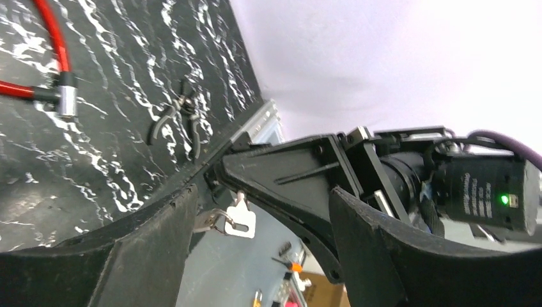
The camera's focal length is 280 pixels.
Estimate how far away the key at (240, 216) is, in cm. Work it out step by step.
Real size ≈ 2.6 cm
Edge pixels: (239, 236), (243, 192)
Size in the image = √((243 − 239)² + (236 − 192)²) = 44 px
Depth = focal length × real size / size in the image = 280 × 2.6 / 44 = 16.5 cm
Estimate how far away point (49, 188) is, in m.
0.360
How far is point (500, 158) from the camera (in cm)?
19.7
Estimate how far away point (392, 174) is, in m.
0.213
